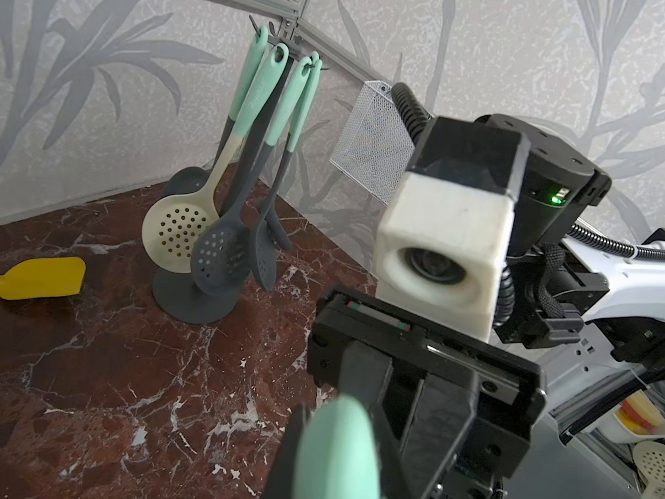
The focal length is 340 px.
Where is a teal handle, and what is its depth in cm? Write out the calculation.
Location: (257, 48)
Edge pixels: (229, 118), (266, 26)
Size in the image = √((266 - 229)² + (118 - 26)²) = 99 px
True size ≈ 11.3 cm
Distance = focal length × true size / size in the image = 340 × 11.3 / 99 = 38.8 cm
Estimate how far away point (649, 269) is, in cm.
29.9
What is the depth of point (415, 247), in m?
0.10
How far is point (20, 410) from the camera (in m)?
0.37
